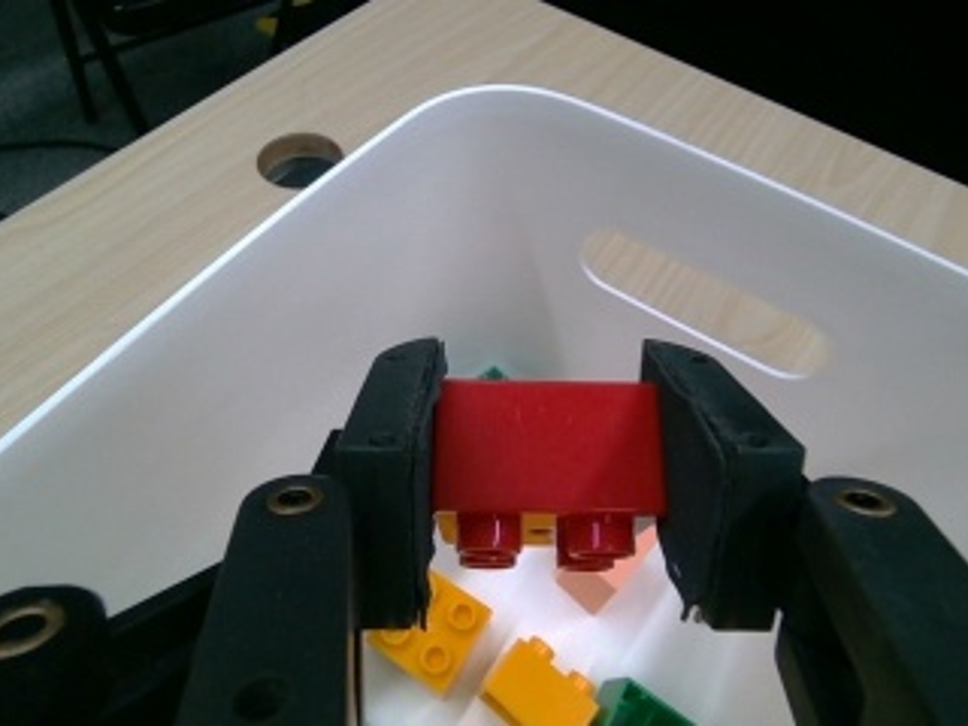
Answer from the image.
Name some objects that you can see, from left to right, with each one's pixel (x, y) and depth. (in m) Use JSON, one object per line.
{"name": "orange toy brick", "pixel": [434, 654], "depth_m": 0.215}
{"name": "orange toy brick", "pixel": [591, 591], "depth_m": 0.243}

